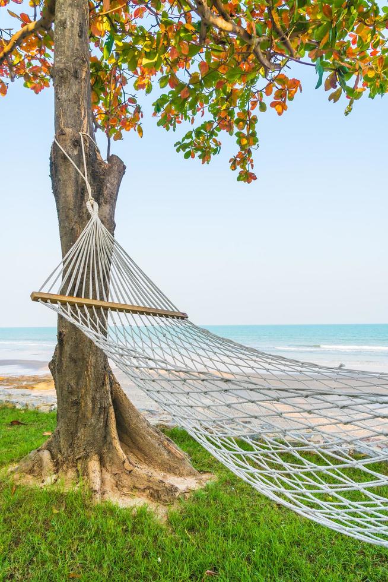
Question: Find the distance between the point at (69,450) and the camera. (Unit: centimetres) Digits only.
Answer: 224.6

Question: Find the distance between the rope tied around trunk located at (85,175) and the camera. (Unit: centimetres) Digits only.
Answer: 230.5

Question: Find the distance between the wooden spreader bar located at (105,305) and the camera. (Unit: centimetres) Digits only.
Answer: 198.1

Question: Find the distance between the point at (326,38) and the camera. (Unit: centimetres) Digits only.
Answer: 219.9

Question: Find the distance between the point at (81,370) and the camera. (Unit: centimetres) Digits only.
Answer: 225.4

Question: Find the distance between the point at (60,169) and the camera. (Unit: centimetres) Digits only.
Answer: 233.6

